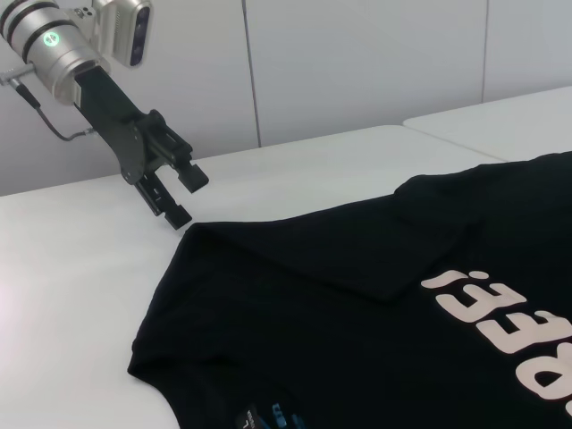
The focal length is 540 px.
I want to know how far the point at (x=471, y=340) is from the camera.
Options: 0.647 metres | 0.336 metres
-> 0.336 metres
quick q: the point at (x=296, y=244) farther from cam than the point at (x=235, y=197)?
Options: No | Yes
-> No
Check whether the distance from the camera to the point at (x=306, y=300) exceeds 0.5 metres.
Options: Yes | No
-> No
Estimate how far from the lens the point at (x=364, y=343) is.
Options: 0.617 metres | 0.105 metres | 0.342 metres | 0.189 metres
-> 0.342 metres
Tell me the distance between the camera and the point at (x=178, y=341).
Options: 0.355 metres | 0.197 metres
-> 0.355 metres
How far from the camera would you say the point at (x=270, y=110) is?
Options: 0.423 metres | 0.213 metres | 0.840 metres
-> 0.840 metres
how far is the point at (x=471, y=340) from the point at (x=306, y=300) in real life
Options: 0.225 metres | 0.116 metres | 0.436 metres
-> 0.116 metres
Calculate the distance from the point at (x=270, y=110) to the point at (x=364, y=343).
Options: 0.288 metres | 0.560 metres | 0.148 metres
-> 0.560 metres
